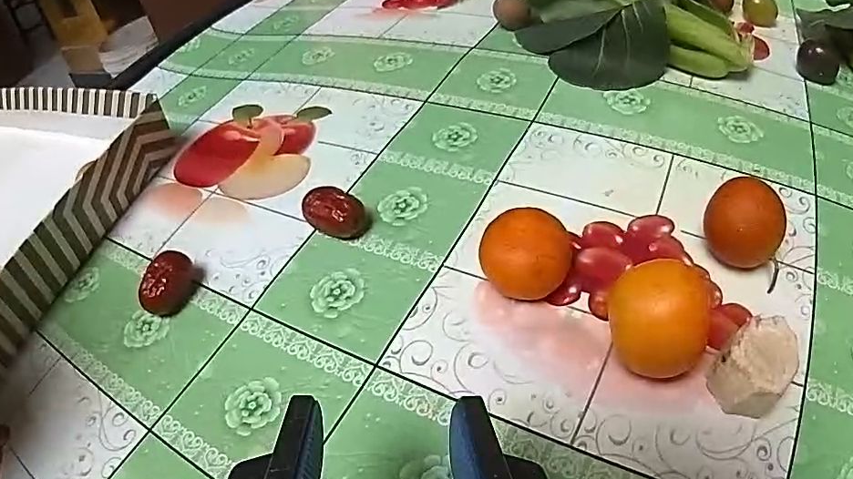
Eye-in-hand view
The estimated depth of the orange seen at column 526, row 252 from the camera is 17 centimetres.
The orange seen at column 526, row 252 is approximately 3 centimetres in width.
